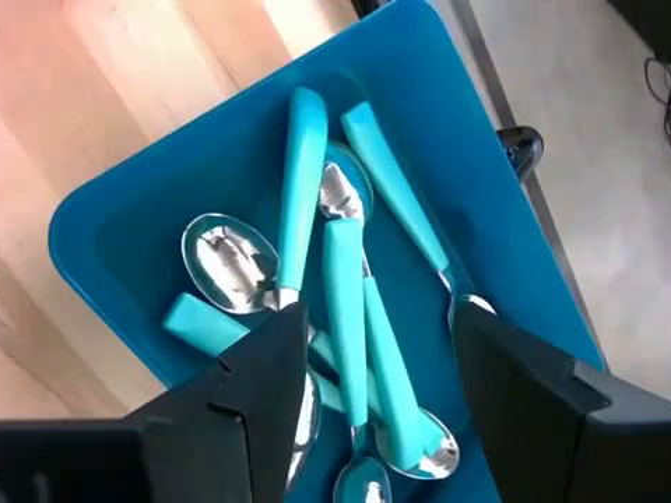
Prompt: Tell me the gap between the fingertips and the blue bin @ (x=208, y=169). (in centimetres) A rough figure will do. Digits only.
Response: 14

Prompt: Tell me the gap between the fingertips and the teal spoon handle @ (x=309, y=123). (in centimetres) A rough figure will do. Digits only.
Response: 14

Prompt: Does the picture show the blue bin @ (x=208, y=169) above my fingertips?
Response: yes

